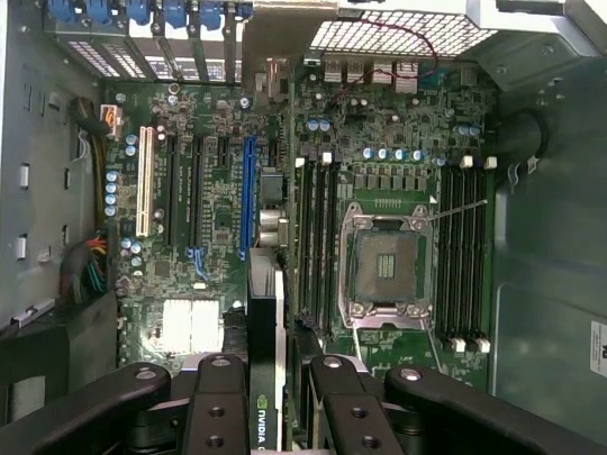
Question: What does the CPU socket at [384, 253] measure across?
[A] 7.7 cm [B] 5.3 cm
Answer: [A]

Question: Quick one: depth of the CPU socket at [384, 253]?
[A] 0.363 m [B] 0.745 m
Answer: [A]

